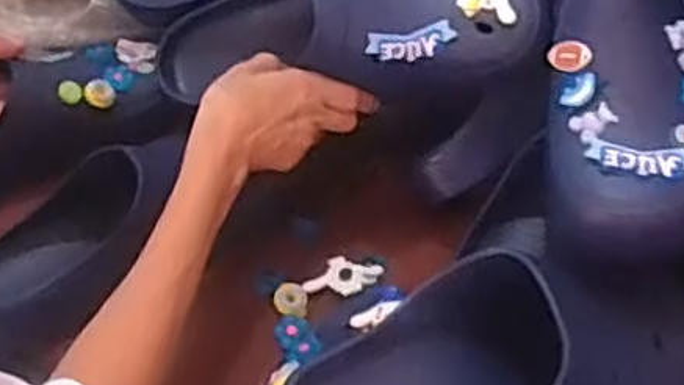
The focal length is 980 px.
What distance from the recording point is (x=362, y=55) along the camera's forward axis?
673mm

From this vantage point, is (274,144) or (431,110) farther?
(431,110)

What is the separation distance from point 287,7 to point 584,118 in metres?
0.276

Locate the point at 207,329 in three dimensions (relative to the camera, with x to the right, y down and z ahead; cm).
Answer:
(-9.9, 9.9, 72.2)

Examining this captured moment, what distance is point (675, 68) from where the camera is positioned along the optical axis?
0.596 meters

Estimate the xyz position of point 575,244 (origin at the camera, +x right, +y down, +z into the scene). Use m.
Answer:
(0.135, 0.030, 0.572)

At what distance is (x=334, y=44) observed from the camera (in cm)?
66.8

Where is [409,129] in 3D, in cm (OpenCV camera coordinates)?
(5.2, -5.0, 75.4)

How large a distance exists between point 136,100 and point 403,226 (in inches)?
9.15

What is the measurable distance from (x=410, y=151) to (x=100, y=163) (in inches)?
9.35

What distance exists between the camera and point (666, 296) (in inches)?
23.08

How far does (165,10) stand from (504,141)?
31.2cm

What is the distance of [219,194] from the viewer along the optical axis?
0.621 meters

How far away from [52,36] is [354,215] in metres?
0.305

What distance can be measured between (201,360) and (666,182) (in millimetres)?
347

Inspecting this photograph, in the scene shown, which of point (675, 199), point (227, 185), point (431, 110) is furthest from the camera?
point (431, 110)

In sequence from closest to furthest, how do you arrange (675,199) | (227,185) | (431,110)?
(675,199) → (227,185) → (431,110)

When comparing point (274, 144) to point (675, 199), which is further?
point (274, 144)

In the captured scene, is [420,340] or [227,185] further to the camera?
[227,185]

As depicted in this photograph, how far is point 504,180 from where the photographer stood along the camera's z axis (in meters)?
0.725

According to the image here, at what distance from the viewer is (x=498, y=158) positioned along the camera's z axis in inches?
28.68

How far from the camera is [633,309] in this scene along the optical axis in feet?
1.906

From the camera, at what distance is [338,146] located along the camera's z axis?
0.774 metres
